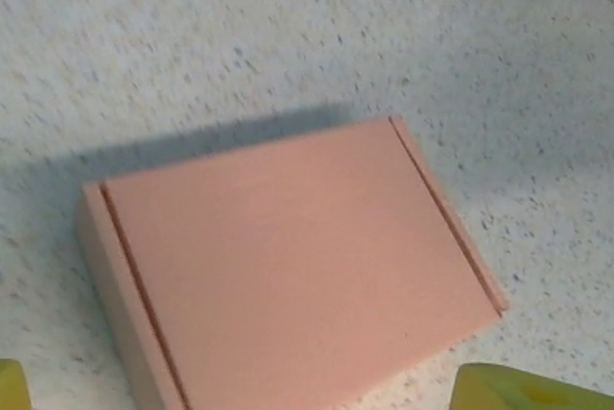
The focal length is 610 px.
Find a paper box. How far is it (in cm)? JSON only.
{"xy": [285, 286], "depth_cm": 22.1}
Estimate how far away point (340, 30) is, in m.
0.368
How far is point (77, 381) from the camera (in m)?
0.220
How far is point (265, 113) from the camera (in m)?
0.314
